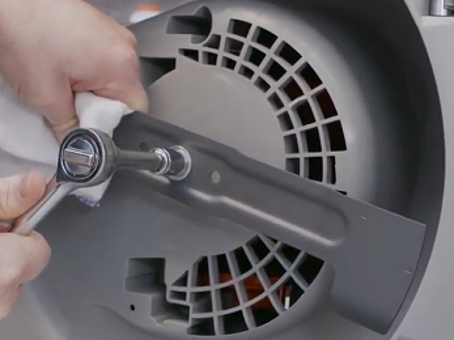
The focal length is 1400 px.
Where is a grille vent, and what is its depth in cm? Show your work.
Position in the image: (309, 156)
Edges: (238, 331), (278, 35)
Span in the image = √((278 - 238)² + (331 - 35)²) = 299 px
Real span ≈ 19.2 cm
Depth = focal length × real span / span in the image = 1400 × 19.2 / 299 = 89.9 cm
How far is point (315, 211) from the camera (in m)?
0.845
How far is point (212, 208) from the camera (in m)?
0.882
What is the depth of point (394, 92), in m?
0.909
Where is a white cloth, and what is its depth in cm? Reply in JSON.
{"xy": [26, 127], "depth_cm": 91.7}
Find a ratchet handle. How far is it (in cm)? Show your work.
Position in the image: (42, 207)
Edges: (15, 233), (69, 182)
Span in the image = √((69 - 15)² + (233 - 182)²) = 74 px
Real span ≈ 4.4 cm
Depth = focal length × real span / span in the image = 1400 × 4.4 / 74 = 83.2 cm
